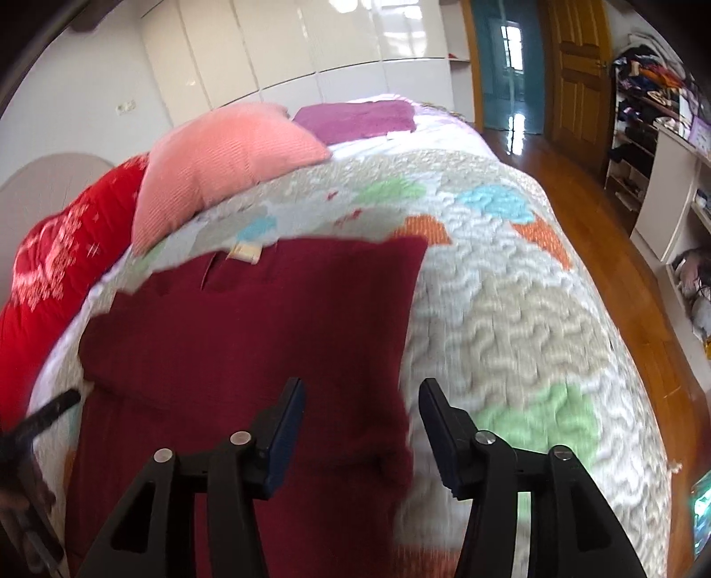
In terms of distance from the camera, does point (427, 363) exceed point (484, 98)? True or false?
False
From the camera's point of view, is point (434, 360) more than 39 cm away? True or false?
False
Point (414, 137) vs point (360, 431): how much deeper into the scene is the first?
Approx. 33.7 cm
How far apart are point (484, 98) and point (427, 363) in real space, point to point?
Approx. 286.7 cm
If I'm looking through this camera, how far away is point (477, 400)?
Approx. 14.7 cm
